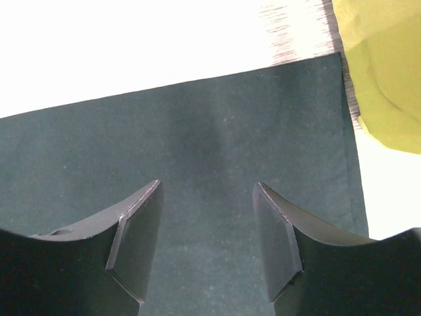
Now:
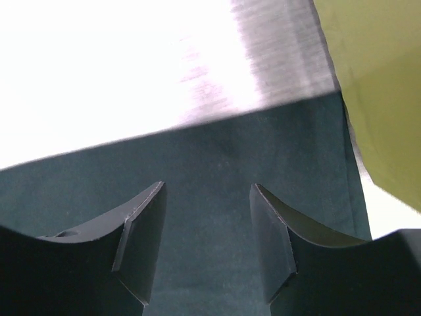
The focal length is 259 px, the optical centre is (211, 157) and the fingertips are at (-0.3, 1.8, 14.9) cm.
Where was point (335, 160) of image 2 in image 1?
[333, 118]
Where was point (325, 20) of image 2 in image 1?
out of view
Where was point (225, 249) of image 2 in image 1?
[226, 204]
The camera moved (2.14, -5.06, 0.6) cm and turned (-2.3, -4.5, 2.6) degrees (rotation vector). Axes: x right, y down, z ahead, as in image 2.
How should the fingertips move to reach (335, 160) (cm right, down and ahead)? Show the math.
In image 1: (333, 118)
Lens distortion: small
Corrected for the turn = (333, 118) rotated by (2.3, 4.5, -2.6) degrees = (358, 99)
Parallax in y = 99 - 160 = -61 px
Pixels from centre = 99 - 157 = -58 px
Depth = (focal length * move down - pixels from centre * move ahead) / parallax = (259 * (-5.06) - (-58) * 0.6) / (-61) = (-1310.54 - (-34.8)) / (-61) = -1275.74 / (-61) = 20.9 cm
Right of the camera: about 10.2 cm
Down from the camera: about 0.2 cm
From the fingertips = (right, down, depth) - fingertips = (10.2, 0.2, 20.9) - (-0.3, 1.8, 14.9) = (10.5, -1.6, 6.0) cm
Between the fingers? no
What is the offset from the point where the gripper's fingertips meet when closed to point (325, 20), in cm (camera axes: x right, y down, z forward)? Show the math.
In image 1: out of view, so can't triangulate
Depth by eye: about 17.9 cm
Right of the camera: about 8.0 cm
Down from the camera: about -9.7 cm
From the fingertips = (right, down, depth) - fingertips = (8.0, -9.7, 17.9) - (-0.3, 1.8, 14.9) = (8.3, -11.5, 3.0) cm
Between the fingers? no
